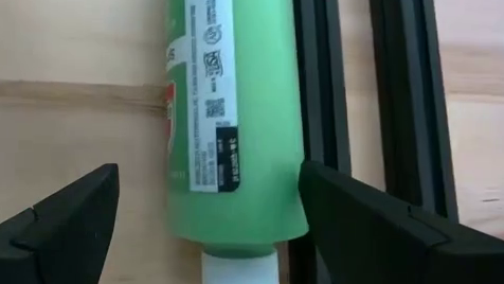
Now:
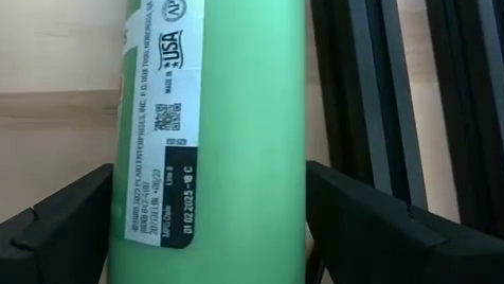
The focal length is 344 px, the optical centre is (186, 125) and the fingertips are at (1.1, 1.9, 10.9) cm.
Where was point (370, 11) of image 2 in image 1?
[319, 38]
